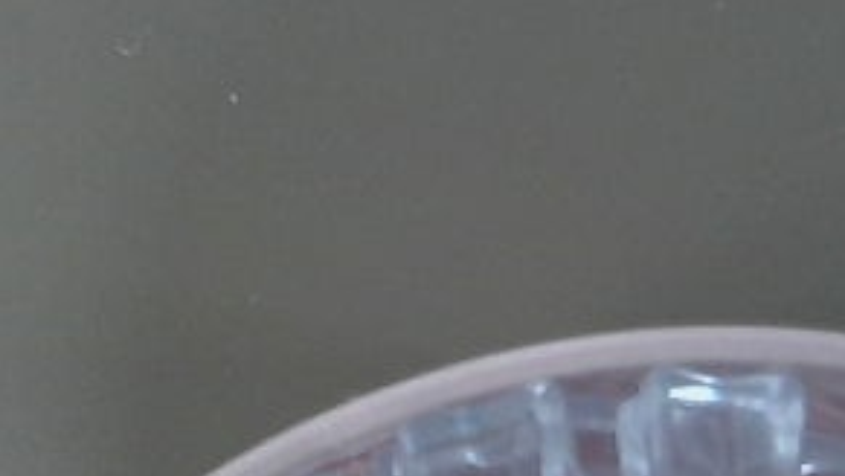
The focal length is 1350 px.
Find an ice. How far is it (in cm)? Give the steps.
Pixel: (707, 439)
Endpoints: (622, 471), (797, 471)
Size in the image = 797 - 622 = 175 px
Physical size ≈ 2.3 cm
Depth = focal length × physical size / size in the image = 1350 × 2.3 / 175 = 17.7 cm
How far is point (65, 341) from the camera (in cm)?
23.1
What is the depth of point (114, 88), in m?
0.230
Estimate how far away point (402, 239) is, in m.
0.233
